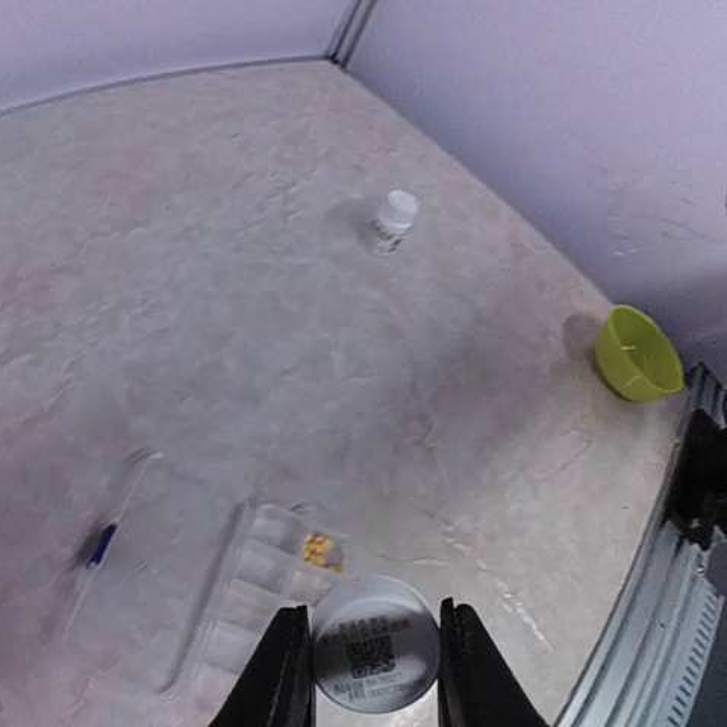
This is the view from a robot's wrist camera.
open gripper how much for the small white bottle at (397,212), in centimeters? 3.2 cm.
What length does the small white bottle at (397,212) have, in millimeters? 64 mm.
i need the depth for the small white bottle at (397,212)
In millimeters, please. 455 mm.
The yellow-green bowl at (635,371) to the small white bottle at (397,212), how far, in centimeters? 27.7 cm.
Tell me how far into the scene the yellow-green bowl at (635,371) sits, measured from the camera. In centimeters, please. 48.3 cm.
